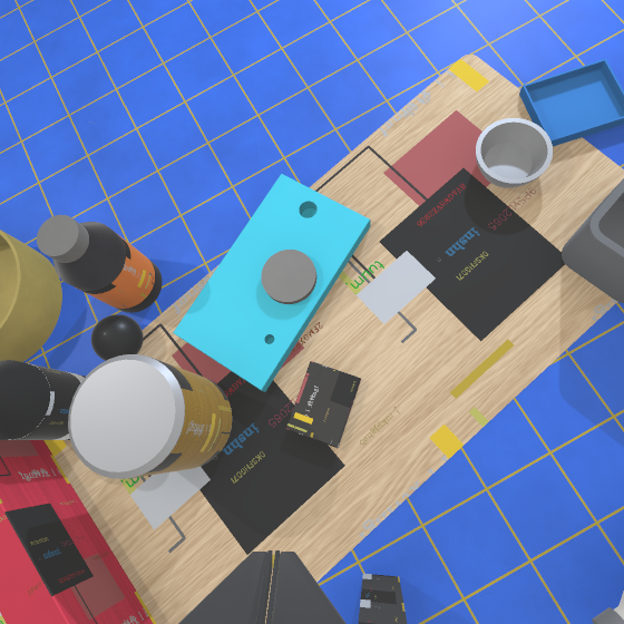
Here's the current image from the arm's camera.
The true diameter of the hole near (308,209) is 1.6 centimeters.
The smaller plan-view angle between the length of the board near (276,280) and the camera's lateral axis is 58°.
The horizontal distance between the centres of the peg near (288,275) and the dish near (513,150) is 20.9 centimeters.
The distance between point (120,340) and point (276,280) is 13.1 centimeters.
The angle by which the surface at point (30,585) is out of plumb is 90°.
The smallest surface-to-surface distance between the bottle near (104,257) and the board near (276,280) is 3.8 centimeters.
